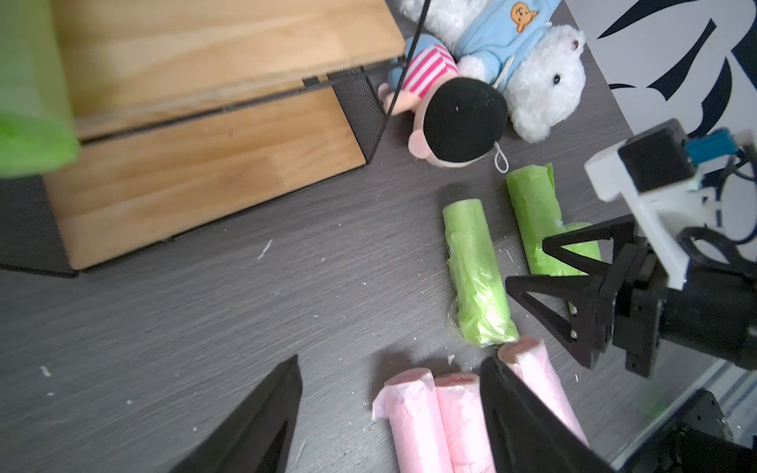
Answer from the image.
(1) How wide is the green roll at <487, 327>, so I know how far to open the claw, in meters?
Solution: approx. 0.052 meters
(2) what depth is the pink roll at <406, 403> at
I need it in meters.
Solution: approx. 0.245 meters
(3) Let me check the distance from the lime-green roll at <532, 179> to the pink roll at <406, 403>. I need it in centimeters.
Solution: approx. 29.2 centimeters
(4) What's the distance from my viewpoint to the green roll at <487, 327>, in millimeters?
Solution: approx. 284 millimeters
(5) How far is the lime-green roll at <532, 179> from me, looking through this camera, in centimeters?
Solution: approx. 34.8 centimeters
